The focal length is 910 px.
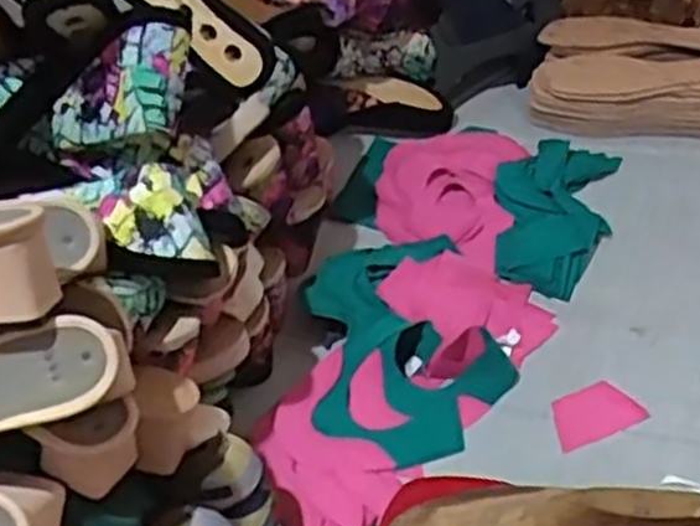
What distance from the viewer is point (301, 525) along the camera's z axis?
2.462ft

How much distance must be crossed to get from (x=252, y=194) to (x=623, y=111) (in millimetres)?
454

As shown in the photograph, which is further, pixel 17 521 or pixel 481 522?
pixel 481 522

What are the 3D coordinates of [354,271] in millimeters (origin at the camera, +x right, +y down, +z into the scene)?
(6, 8, 903)

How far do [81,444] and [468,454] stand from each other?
0.321 m

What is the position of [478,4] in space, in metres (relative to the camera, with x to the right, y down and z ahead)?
(0.159, -0.320, 1.109)

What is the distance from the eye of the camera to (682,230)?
3.055 feet

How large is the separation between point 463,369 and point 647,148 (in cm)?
37.3

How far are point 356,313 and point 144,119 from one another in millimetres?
278

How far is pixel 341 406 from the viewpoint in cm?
82.2

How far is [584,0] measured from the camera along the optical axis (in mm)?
1107

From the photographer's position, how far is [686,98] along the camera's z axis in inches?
38.82

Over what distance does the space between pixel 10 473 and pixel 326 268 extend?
1.244ft

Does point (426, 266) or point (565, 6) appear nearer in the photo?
point (426, 266)

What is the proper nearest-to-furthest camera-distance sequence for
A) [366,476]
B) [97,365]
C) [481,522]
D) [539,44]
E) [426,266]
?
1. [97,365]
2. [481,522]
3. [366,476]
4. [426,266]
5. [539,44]

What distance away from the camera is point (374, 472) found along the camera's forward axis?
30.50 inches

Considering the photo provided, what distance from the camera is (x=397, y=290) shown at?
849mm

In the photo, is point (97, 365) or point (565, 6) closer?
point (97, 365)

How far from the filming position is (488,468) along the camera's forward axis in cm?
74.6

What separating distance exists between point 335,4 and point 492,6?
0.785ft

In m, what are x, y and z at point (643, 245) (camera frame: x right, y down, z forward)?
(0.305, -0.019, 0.915)

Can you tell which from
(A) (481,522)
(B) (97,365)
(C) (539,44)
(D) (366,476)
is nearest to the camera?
(B) (97,365)

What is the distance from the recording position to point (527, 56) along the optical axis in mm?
1135
